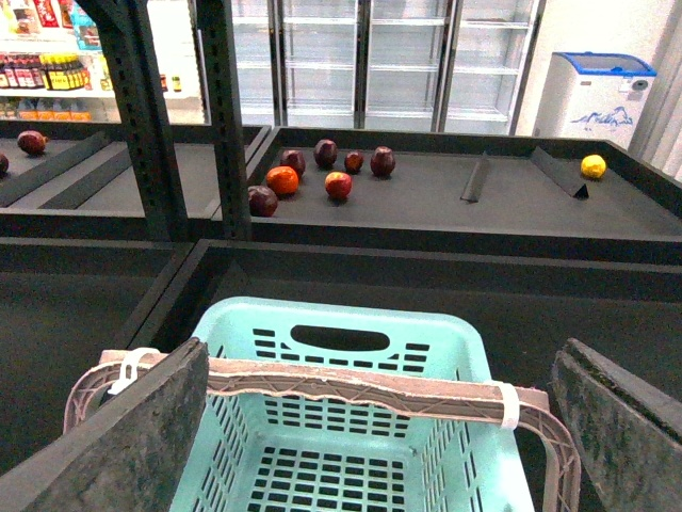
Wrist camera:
Input: Need to align with the handle at pixel <418, 397>: what's my horizontal and vertical correction?
A. 1.4 in to the right, then 4.5 in down
B. 1.4 in to the left, then 4.5 in up
C. 1.4 in to the left, then 4.5 in down
D. 1.4 in to the right, then 4.5 in up
Output: A
Input: Ignoring left-right and up-down, how far ahead of the fingers along the gripper's axis is the handle at pixel <418, 397>?
A. 1.0 in
B. 3.5 in
C. 1.9 in
Output: B
